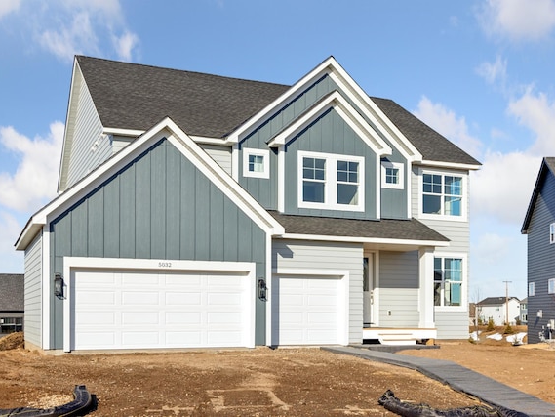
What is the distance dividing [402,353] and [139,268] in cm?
680

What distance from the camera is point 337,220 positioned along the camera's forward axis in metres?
21.3

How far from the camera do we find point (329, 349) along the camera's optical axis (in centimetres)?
1854

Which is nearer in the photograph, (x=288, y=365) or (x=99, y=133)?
(x=288, y=365)

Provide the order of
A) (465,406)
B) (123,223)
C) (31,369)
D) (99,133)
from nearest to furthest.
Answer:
(465,406)
(31,369)
(123,223)
(99,133)

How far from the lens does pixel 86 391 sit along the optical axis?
10.5 m

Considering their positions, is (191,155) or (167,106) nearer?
(191,155)

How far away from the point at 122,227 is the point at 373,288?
8.88 m

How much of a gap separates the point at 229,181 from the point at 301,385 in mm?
7255

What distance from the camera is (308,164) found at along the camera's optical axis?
21519mm

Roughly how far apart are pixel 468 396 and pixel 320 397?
2.50 meters

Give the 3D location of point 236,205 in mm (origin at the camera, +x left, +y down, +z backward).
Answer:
(1060, -76, -18325)

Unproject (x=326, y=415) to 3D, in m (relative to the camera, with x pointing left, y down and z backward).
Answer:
(-0.69, 2.91, -9.96)

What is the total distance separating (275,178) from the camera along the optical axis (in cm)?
2122

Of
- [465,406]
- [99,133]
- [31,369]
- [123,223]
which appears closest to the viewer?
[465,406]

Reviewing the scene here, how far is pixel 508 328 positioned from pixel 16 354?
4080 centimetres

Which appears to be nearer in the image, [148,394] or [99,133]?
[148,394]

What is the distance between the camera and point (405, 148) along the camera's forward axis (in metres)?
22.8

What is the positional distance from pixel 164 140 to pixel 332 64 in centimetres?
713

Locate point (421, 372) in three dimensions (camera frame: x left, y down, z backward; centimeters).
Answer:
(-281, 319, -1381)

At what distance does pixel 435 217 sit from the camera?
77.9 ft

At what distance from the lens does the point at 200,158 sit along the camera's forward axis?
18040mm

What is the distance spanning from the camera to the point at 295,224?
20.0 m
